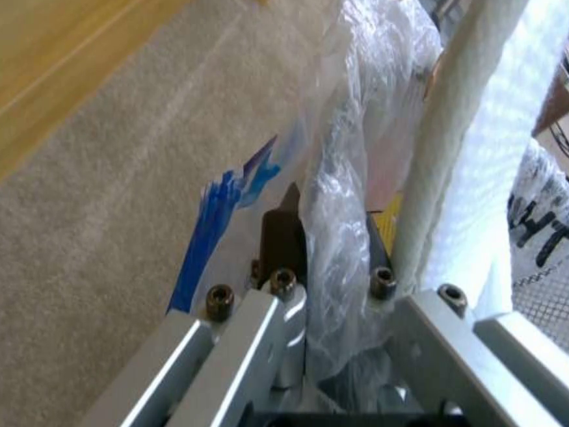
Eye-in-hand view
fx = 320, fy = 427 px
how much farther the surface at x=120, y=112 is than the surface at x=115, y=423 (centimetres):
44.3
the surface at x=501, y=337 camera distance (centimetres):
7.6
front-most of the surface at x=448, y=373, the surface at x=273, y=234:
surface at x=448, y=373
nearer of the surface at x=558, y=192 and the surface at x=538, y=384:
surface at x=538, y=384
